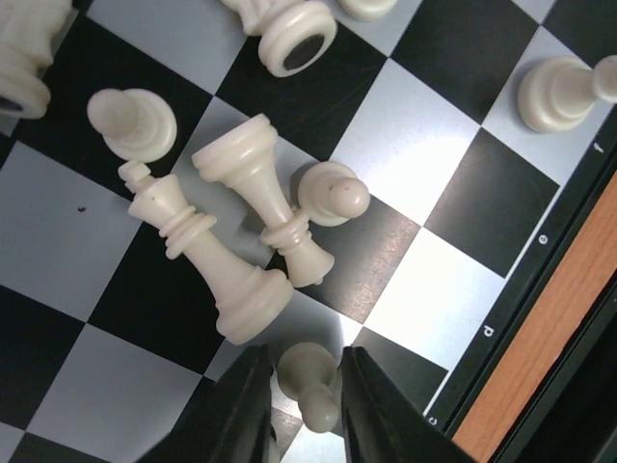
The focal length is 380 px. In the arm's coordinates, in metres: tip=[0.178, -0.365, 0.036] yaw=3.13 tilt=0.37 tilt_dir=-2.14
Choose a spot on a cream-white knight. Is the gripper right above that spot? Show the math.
Cream-white knight: pixel (29, 21)
Where the gripper would land: (307, 369)
Offset right in the image: about -0.056 m
Offset up in the image: about 0.078 m
Image right, in the arm's axes = (cos(yaw), sin(yaw)) = (cos(3.13), sin(3.13)) = (-1.000, 0.012)
Image up, in the arm's axes = (-sin(yaw), cos(yaw)) = (-0.012, -1.000)
Move = offset right * image right + offset up * image up = -0.056 * (-1.000, 0.012) + 0.078 * (-0.012, -1.000) = (0.055, -0.079) m
New position = tip + move = (0.178, -0.365) + (0.055, -0.079) = (0.233, -0.444) m
Distance to move = sqrt(0.055^2 + (-0.079)^2) = 0.096 m
Lined up (within 0.02 m)? 0.096 >= 0.02, so no
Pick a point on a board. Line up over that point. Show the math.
Board: pixel (112, 344)
Where the gripper would land: (307, 369)
Offset right in the image: about -0.048 m
Offset up in the image: about 0.007 m
Image right, in the arm's axes = (cos(yaw), sin(yaw)) = (cos(3.13), sin(3.13)) = (-1.000, 0.012)
Image up, in the arm's axes = (-sin(yaw), cos(yaw)) = (-0.012, -1.000)
Move = offset right * image right + offset up * image up = -0.048 * (-1.000, 0.012) + 0.007 * (-0.012, -1.000) = (0.048, -0.008) m
New position = tip + move = (0.178, -0.365) + (0.048, -0.008) = (0.226, -0.373) m
Distance to move = sqrt(0.048^2 + (-0.008)^2) = 0.049 m
Already lined up (within 0.02 m)? 0.049 >= 0.02, so no
